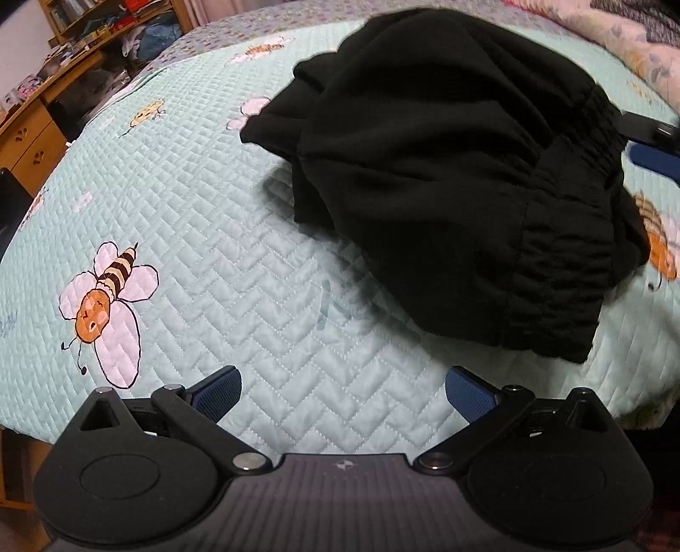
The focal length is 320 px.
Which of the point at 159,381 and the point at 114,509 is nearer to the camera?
the point at 114,509

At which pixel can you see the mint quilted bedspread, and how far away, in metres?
[238,271], 0.247 metres

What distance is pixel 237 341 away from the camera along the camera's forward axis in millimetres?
217

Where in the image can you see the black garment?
(459, 169)

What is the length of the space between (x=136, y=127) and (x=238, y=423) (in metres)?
0.60

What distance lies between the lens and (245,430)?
0.608 ft

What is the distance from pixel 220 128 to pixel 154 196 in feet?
0.45

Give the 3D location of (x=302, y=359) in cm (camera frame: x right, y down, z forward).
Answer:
(-2.7, 4.3, 20.6)

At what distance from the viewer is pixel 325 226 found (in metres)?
0.26

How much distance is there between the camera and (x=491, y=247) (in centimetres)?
12.6

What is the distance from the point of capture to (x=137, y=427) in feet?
0.21

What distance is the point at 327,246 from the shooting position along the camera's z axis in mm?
248

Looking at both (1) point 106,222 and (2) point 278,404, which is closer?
(2) point 278,404

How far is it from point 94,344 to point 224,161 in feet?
0.80

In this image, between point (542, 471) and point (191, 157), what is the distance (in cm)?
44.0

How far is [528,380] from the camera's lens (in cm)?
17.9

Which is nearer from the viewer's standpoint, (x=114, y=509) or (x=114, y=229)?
(x=114, y=509)

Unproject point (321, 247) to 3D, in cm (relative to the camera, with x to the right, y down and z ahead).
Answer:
(-1.8, -3.7, 24.8)

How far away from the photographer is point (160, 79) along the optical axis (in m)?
0.61
